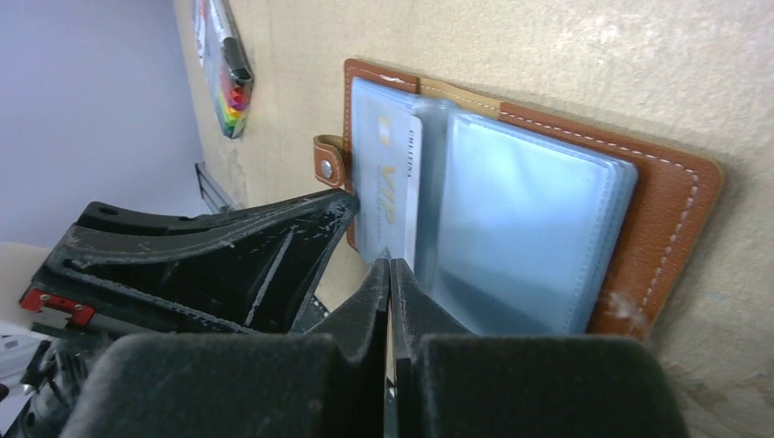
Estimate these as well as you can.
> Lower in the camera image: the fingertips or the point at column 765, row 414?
The point at column 765, row 414 is lower in the camera image.
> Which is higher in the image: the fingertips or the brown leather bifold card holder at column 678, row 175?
The brown leather bifold card holder at column 678, row 175 is higher in the image.
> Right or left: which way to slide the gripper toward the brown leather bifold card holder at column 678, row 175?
Pretty sure it's right.
